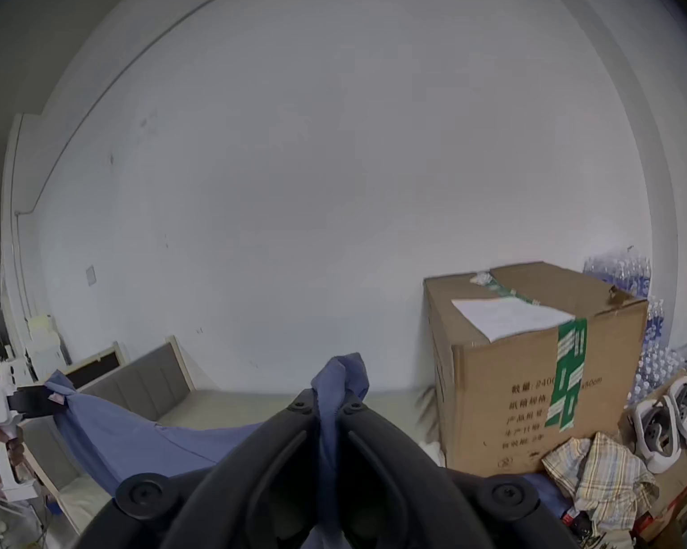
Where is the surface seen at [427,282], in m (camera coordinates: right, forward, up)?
(0.336, 0.978, -0.029)

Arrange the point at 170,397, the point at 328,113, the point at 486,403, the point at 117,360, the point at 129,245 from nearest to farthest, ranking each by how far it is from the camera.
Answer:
the point at 486,403, the point at 328,113, the point at 170,397, the point at 129,245, the point at 117,360

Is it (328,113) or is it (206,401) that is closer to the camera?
(328,113)

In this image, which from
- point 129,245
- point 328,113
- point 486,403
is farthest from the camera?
point 129,245

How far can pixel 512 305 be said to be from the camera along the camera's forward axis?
0.548 m

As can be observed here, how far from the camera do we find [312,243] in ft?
3.587

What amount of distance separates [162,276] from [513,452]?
1848 mm

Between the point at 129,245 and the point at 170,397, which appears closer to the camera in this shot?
the point at 170,397

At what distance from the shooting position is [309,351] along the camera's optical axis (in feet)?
3.886

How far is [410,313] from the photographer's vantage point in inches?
41.47

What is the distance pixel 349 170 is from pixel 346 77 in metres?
0.456

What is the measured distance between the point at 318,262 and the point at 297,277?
0.124 metres

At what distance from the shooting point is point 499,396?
0.415m

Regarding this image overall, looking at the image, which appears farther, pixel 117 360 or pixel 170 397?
pixel 117 360

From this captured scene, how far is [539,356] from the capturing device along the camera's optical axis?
386mm

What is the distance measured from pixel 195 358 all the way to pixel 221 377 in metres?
0.223

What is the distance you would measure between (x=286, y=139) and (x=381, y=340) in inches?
39.58

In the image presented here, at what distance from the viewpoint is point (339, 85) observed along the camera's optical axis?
3.068 ft

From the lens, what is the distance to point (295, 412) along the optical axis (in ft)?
0.272

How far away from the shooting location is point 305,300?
114.3cm

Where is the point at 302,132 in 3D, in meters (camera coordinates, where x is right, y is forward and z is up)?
(-0.171, 1.012, 0.636)

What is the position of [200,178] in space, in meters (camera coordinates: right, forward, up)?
(-0.756, 1.162, 0.526)

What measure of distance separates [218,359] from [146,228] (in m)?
0.968
